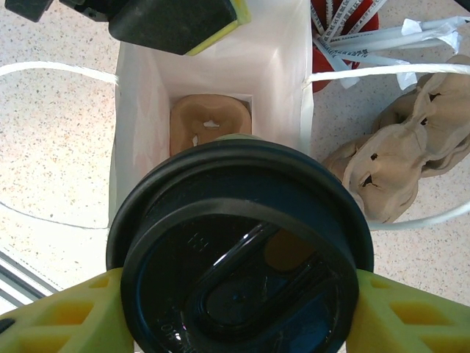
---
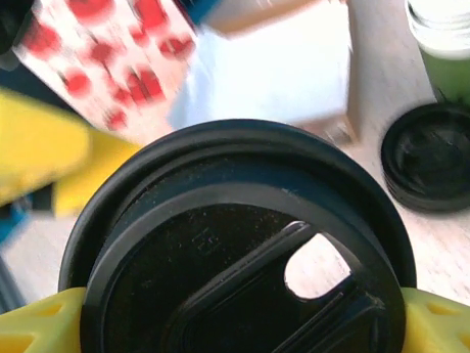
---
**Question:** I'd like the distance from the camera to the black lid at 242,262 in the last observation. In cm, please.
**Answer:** 8.3 cm

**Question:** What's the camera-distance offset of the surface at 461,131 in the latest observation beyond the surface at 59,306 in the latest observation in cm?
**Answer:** 25.2 cm

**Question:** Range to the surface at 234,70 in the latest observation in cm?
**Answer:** 54.7 cm

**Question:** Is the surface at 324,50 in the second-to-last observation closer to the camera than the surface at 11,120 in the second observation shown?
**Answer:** No

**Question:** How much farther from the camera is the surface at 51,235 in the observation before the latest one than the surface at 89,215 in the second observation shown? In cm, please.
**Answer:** 30.1 cm

